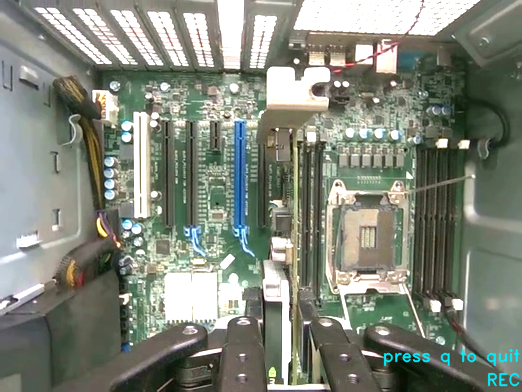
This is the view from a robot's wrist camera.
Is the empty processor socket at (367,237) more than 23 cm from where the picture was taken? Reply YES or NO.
YES

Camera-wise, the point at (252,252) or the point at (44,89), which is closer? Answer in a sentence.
The point at (44,89) sits closer.

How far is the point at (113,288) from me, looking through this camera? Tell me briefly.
24.5 cm, roughly.

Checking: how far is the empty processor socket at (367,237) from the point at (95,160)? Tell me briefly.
24.0 cm

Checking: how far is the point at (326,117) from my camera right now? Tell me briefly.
Close to 28.2 cm.

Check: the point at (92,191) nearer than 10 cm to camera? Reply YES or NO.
NO

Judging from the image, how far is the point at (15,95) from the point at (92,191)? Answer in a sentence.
I'd say 10.2 cm.

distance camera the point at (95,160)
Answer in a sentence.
That's 25.6 cm.

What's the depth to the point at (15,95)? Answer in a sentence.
The depth is 17.3 cm.

